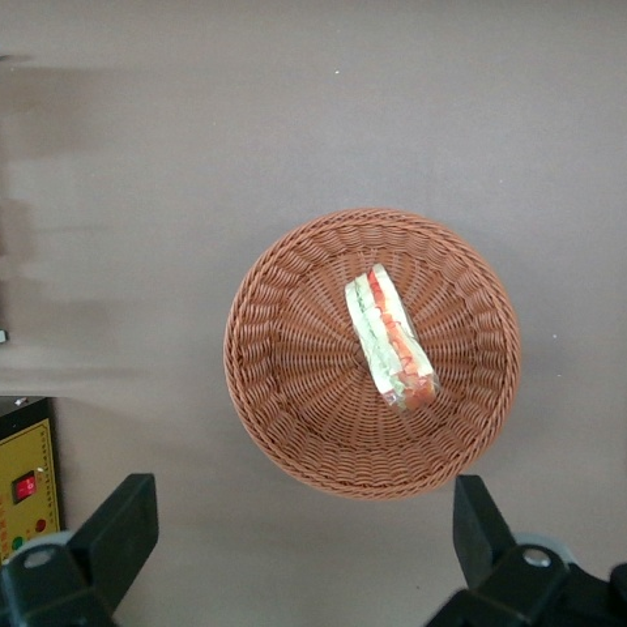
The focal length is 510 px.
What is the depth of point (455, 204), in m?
0.529
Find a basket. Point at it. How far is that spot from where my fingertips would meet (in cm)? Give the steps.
Where the fingertips would meet: at (309, 482), depth: about 16.3 cm
Basket: at (278, 380), depth: about 55.6 cm
Forward = object depth - fingertip depth = 55.6 - 16.3 = 39.3 cm
Right of the fingertips: about -6.3 cm
Down from the fingertips: about 1.4 cm
Total distance = sqrt(forward^2 + right^2 + down^2) = sqrt(39.3^2 + (-6.3)^2 + 1.4^2) = 39.8 cm
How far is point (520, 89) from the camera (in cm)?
50.9
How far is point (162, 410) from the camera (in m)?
0.588
